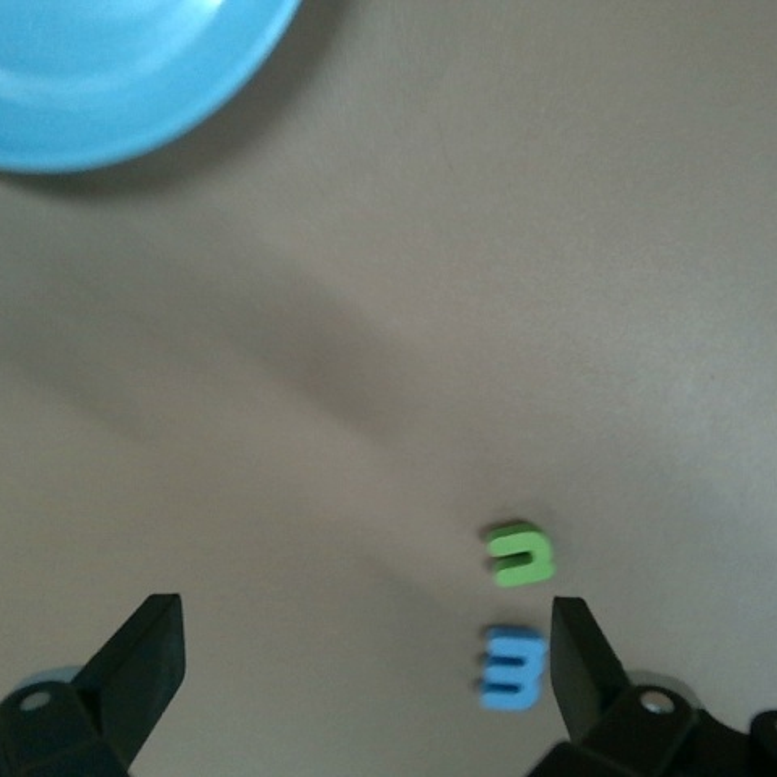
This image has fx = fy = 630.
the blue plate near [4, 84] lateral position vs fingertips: Left 12.4cm.
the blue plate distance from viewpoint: 20.7cm.
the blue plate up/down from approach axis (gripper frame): Up 16.1cm.
